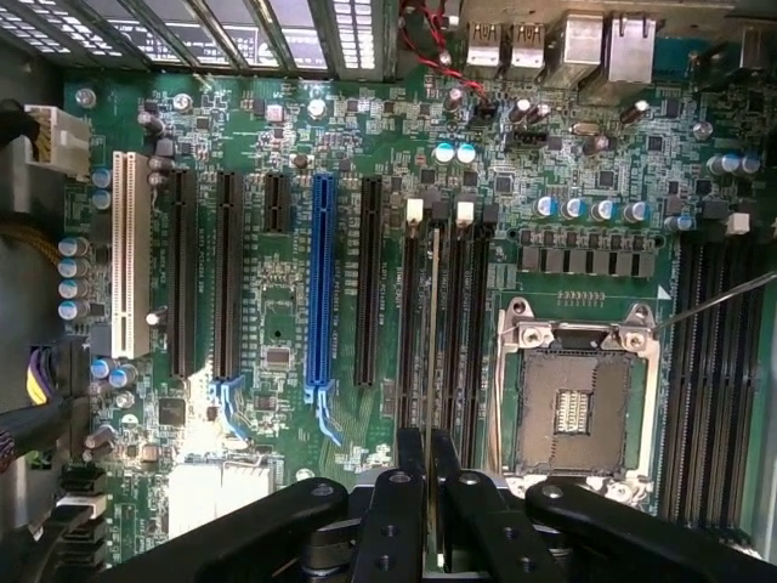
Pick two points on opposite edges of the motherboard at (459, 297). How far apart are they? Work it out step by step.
Real size: about 26.9 cm
Edge pixels: (65, 319), (677, 286)
Size in pixels = sqrt((677 - 65)^2 + (319 - 286)^2) = 613 px
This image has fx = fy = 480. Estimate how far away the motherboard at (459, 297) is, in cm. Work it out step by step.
Distance = focal length * real size / size in pixels = 480 * 26.9 / 613 = 21.1 cm
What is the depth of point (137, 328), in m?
0.201
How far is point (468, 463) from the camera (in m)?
0.215
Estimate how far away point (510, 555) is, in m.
0.076
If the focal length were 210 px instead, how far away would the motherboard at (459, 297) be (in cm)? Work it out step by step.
Distance = focal length * real size / size in pixels = 210 * 26.9 / 613 = 9.2 cm
